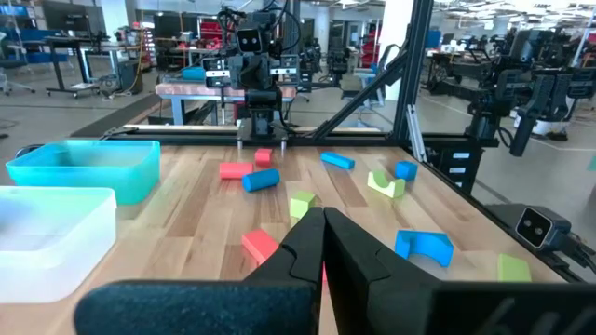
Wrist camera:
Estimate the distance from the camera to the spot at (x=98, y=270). 33.3 centimeters
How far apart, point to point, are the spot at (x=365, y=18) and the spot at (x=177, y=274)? 413.1 centimeters
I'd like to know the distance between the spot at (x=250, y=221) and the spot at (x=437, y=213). 29.4 centimeters
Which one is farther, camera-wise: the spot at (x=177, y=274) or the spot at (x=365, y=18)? The spot at (x=365, y=18)
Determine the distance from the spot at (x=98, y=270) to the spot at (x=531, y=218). 54.4 centimeters
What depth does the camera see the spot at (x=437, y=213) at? 47.8 centimeters
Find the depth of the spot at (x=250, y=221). 43.7 centimeters
